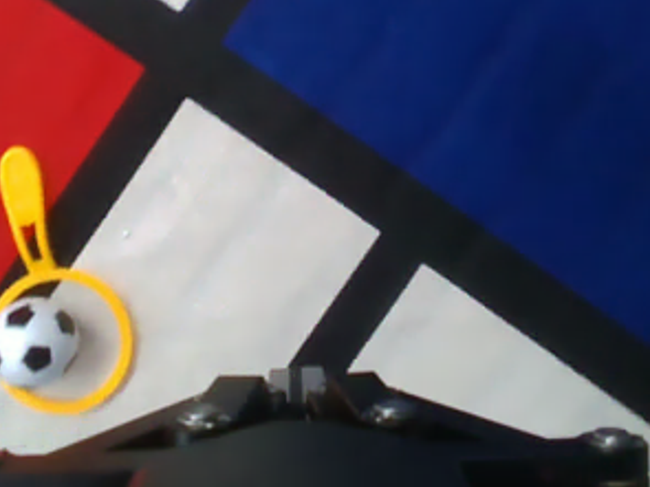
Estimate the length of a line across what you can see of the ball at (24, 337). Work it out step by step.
Real size ~ 3.3 cm
Endpoints: (1, 314), (60, 373)
Apparent size = sqrt((60 - 1)**2 + (373 - 314)**2) = 83 px
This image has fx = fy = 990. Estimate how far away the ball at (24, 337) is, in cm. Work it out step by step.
Depth = focal length * real size / apparent size = 990 * 3.3 / 83 = 39.4 cm
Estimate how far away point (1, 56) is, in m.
0.411
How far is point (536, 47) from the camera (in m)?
0.403
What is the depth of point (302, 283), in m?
0.410
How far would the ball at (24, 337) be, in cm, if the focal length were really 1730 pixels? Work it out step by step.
Depth = focal length * real size / apparent size = 1730 * 3.3 / 83 = 68.8 cm
